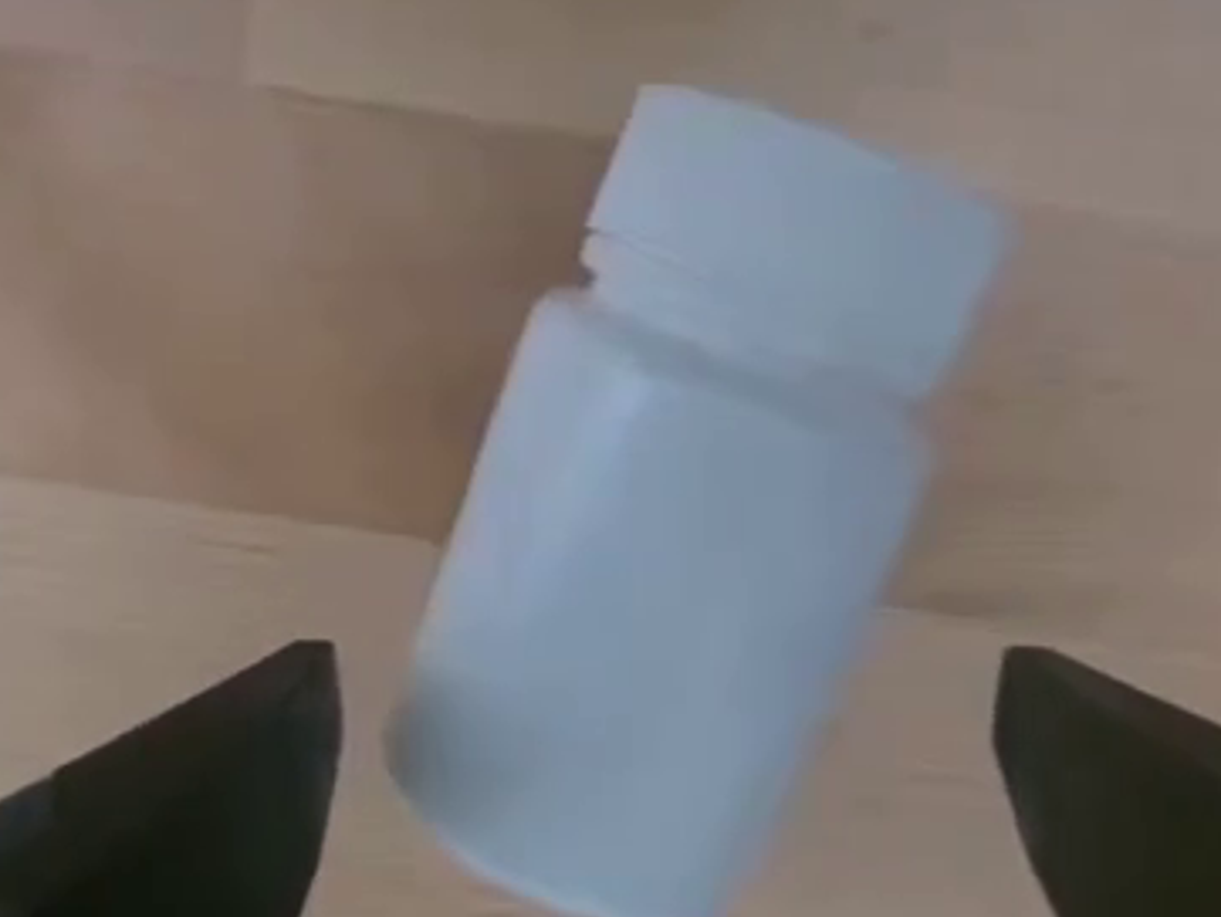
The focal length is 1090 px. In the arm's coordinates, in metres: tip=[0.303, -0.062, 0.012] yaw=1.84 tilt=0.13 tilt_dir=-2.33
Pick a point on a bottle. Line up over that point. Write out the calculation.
Bottle: at (701, 465)
Spot straight below the gripper: (679, 687)
Gap right in the picture ≈ 0.001 m
Gap up in the picture ≈ 0.026 m
Picture right, in the arm's axes = (cos(yaw), sin(yaw)) = (cos(1.84), sin(1.84)) = (-0.266, 0.964)
Picture up, in the arm's axes = (-sin(yaw), cos(yaw)) = (-0.964, -0.266)
Move = gap right × picture right + gap up × picture up = 0.001 × (-0.266, 0.964) + 0.026 × (-0.964, -0.266) = (-0.025, -0.006) m
Goal = tip + move = (0.303, -0.062) + (-0.025, -0.006) = (0.278, -0.068) m
Distance to move = √((-0.025)² + (-0.006)²) = 0.026 m
Lined up already (within 0.02 m)? 0.026 ≥ 0.02, so no
